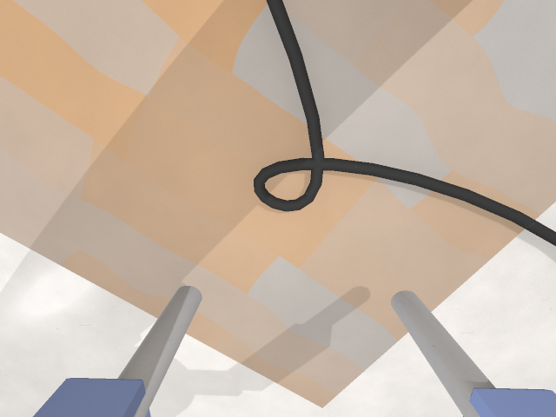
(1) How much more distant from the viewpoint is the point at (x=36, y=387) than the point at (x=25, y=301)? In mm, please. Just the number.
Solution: 25
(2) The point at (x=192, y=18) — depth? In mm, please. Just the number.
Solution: 107
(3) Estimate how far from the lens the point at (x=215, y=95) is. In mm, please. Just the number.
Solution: 116
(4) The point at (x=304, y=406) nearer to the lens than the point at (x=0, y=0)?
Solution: no
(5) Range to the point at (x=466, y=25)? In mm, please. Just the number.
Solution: 105
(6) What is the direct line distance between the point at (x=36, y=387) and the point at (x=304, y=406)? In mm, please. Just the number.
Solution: 216
